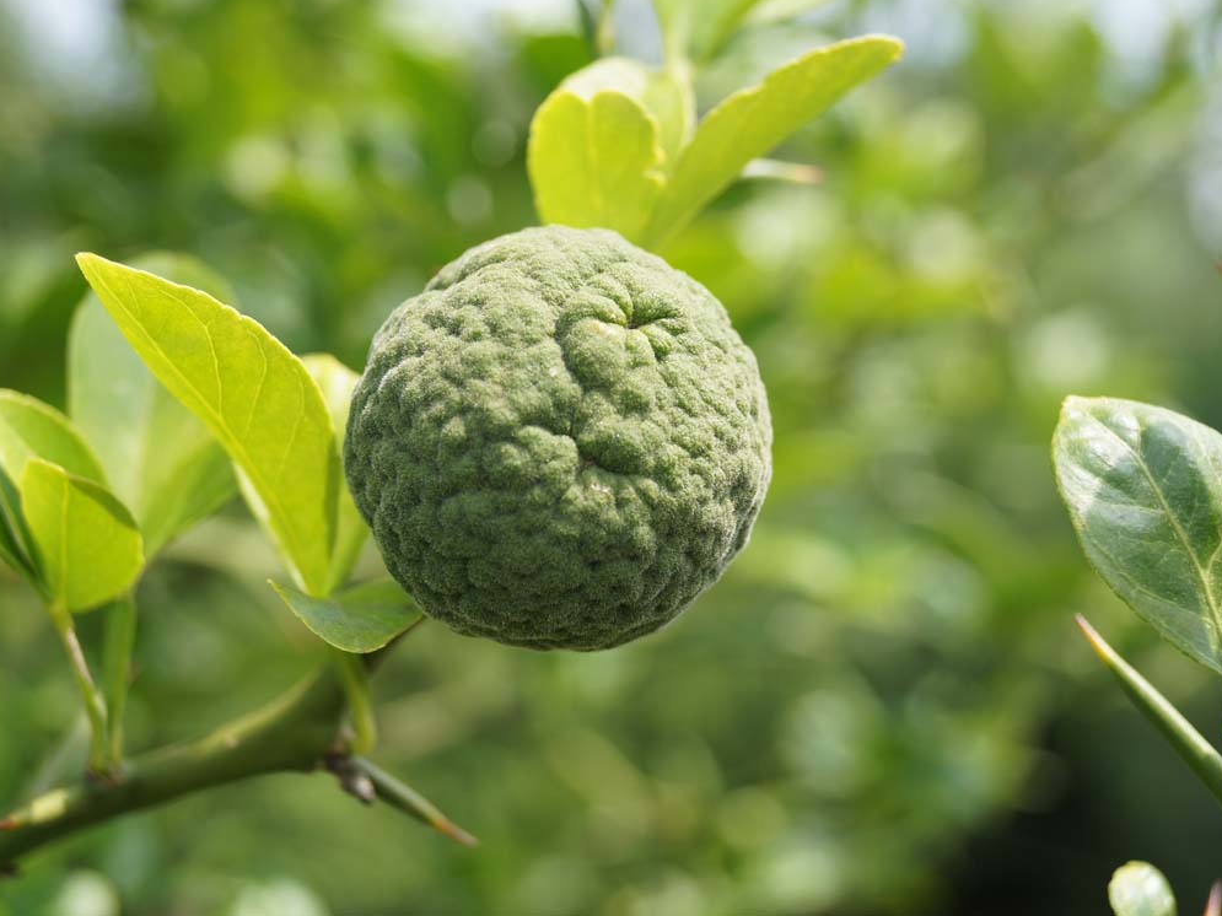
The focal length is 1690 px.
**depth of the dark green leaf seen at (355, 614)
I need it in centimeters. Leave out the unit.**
14.6

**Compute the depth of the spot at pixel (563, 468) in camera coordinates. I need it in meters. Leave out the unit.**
0.135

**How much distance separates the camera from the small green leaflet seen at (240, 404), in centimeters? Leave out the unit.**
14.9

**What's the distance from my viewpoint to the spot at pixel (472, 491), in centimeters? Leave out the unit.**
13.6

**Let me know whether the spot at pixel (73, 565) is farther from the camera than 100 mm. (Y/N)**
Y

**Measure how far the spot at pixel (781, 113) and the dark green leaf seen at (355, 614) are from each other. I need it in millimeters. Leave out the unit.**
60

